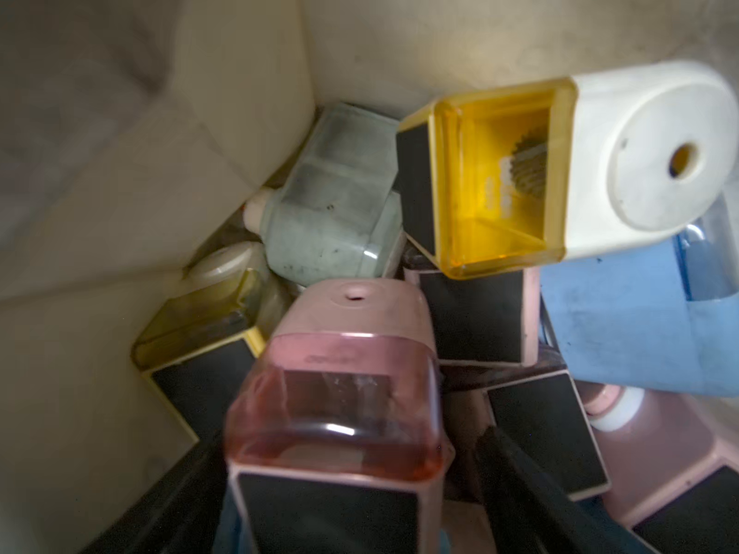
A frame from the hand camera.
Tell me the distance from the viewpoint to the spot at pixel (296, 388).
0.081 metres
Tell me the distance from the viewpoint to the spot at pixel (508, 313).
0.133 metres
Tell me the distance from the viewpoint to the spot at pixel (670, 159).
0.087 metres
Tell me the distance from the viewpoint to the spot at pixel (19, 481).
0.072 metres
